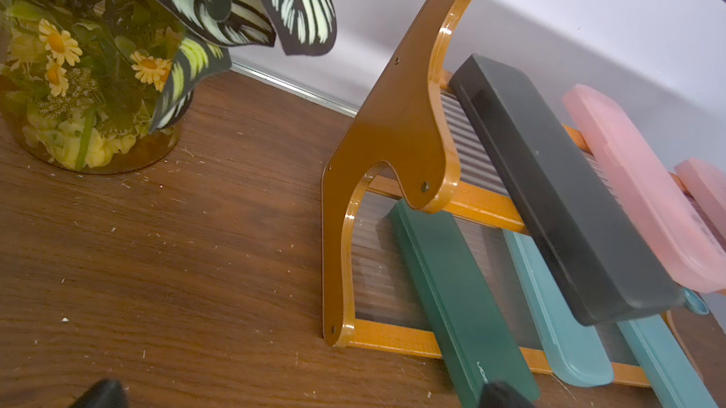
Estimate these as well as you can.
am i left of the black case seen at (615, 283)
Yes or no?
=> Yes
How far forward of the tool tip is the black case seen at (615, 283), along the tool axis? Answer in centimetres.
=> 7.9 cm from the fingertips.
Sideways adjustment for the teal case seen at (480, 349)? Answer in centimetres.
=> Looks like 14.5 cm right.
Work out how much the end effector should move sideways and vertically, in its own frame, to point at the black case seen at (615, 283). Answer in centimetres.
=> You'd move 16.0 cm right and 3.3 cm down.
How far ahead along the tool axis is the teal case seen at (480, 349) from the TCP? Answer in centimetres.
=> Estimated 14.5 cm.
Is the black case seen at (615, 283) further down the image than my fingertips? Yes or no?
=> No.
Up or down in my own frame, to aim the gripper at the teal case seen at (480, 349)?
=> The gripper should go down.
